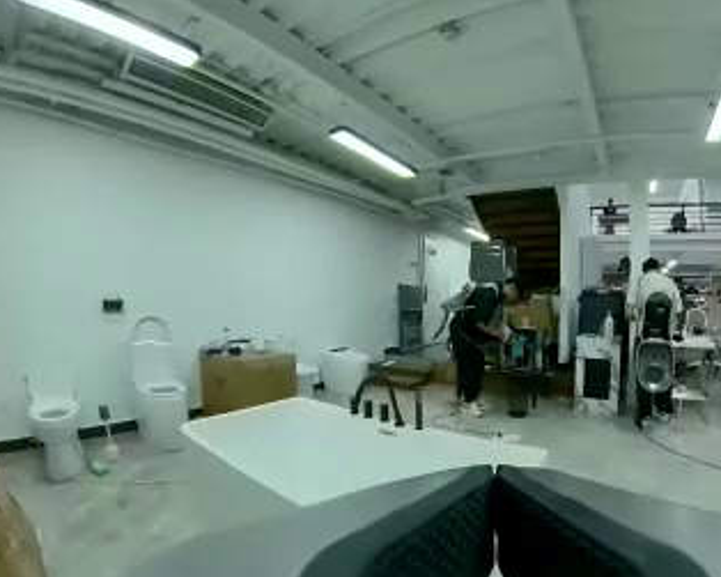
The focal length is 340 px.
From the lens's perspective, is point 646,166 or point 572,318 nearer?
point 646,166

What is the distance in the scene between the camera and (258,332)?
4000 mm

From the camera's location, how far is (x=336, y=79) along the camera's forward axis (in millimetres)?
2503

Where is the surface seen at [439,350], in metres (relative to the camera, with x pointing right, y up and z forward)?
(1.289, -1.053, 5.706)

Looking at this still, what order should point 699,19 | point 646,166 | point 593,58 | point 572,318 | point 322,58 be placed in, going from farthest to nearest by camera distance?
1. point 572,318
2. point 646,166
3. point 322,58
4. point 593,58
5. point 699,19

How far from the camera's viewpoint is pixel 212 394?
330.4cm

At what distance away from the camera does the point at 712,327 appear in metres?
2.508

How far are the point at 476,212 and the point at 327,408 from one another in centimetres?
406.7

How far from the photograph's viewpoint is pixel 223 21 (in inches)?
72.75

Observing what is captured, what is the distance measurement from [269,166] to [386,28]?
224.8 centimetres

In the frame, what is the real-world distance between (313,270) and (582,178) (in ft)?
11.415

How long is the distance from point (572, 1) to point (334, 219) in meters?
3.772

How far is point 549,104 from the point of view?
97.21 inches

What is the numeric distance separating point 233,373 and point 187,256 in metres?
1.238

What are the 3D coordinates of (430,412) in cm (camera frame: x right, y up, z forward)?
(66.7, -128.3, 342.7)

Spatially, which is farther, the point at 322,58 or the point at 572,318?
the point at 572,318

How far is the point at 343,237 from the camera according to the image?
4.895 m

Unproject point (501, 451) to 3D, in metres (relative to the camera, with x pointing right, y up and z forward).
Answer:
(0.524, -0.662, 1.222)

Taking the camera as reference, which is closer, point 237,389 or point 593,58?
point 593,58

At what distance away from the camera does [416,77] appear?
8.260 feet

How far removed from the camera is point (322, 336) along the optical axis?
4.611m

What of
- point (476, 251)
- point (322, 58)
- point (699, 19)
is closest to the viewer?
point (699, 19)

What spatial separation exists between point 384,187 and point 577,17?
12.006 ft
